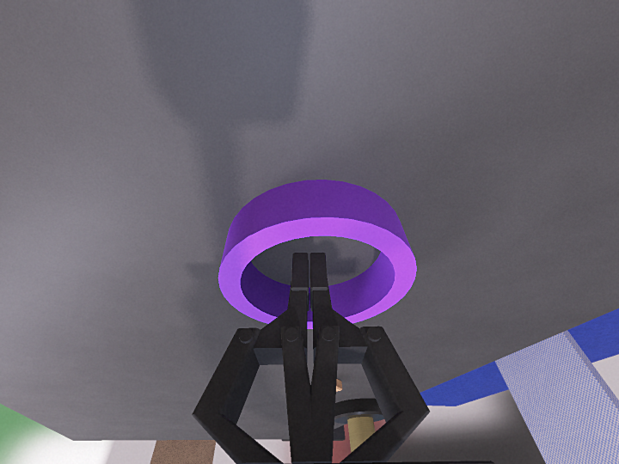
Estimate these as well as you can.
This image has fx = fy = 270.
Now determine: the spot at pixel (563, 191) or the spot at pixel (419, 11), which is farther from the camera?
The spot at pixel (563, 191)
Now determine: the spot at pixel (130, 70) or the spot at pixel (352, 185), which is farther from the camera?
The spot at pixel (352, 185)
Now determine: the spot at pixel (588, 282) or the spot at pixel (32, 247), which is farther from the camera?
The spot at pixel (588, 282)
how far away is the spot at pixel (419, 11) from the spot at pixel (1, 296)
11 inches
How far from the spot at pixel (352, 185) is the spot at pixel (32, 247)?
7 inches
